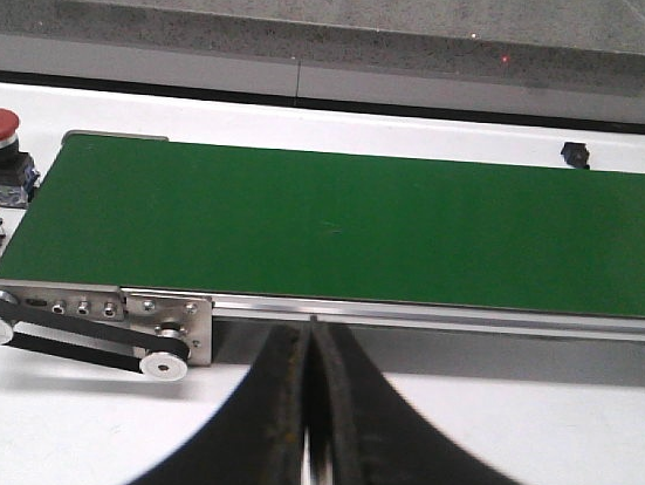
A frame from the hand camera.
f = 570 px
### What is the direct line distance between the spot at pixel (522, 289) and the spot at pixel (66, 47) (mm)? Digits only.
498

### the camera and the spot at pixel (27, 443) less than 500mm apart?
Yes.

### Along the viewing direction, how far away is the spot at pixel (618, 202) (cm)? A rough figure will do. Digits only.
44

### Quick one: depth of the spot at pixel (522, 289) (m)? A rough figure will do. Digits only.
0.37

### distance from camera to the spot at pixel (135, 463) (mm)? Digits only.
331

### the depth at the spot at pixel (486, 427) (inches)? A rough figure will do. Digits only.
15

